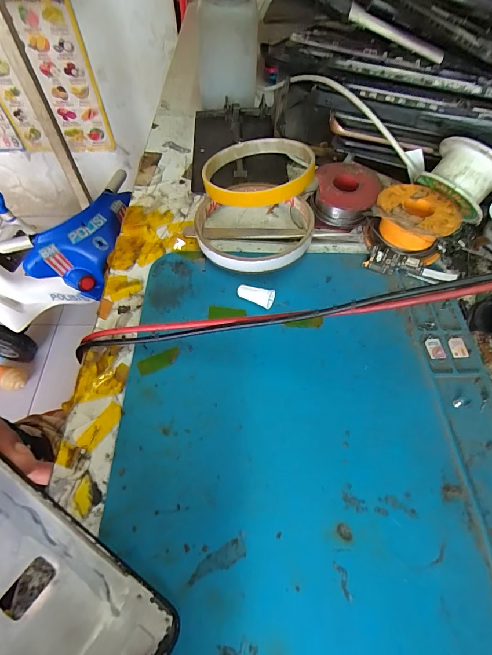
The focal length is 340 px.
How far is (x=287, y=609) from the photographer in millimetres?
135

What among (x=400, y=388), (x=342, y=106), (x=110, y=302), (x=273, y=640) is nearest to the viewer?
(x=273, y=640)

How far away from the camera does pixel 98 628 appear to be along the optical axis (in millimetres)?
123

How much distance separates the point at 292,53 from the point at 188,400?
35.5 centimetres

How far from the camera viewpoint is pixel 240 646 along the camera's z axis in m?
0.129

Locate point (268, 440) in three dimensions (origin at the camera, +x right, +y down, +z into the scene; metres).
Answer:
(0.011, 0.056, 0.168)

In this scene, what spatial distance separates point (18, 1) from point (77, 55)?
18.6 centimetres

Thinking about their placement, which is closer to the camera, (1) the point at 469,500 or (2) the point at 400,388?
(1) the point at 469,500

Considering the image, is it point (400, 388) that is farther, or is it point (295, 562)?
point (400, 388)

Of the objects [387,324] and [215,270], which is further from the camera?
[215,270]

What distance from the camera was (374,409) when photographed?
179mm

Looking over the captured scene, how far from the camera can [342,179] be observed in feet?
0.797

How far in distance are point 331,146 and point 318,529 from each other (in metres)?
0.270

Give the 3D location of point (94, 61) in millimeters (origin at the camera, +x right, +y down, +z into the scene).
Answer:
(-527, -923, 1175)

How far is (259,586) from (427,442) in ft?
0.337

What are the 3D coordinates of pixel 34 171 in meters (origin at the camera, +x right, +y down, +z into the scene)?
(-0.913, -0.673, 1.463)

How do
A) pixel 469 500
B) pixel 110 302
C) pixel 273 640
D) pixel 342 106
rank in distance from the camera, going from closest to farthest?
1. pixel 273 640
2. pixel 469 500
3. pixel 110 302
4. pixel 342 106

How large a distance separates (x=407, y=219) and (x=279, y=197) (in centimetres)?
8.3

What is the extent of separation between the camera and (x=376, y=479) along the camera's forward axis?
161 mm

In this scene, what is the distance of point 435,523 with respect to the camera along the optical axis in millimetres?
151

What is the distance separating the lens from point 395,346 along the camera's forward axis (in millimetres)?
198

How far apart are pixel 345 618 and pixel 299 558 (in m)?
0.025

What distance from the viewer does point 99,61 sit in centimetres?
116.9
